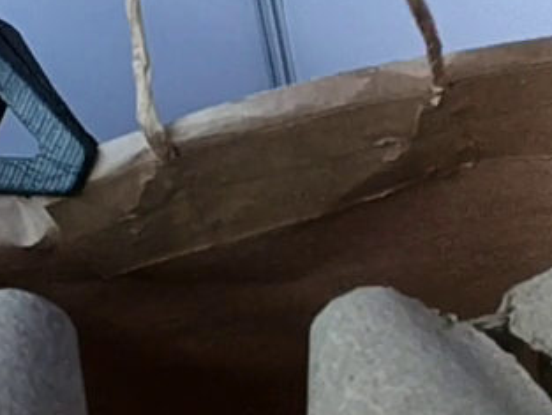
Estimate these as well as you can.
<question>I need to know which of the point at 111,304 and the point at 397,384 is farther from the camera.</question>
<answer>the point at 111,304</answer>
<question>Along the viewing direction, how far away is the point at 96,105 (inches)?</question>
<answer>29.3 inches</answer>
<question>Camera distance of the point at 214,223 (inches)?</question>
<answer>6.7 inches</answer>
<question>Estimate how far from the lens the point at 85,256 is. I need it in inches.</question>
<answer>6.7 inches</answer>
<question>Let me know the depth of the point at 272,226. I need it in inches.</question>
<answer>6.8 inches</answer>
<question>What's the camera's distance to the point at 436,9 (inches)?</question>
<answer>26.0 inches</answer>
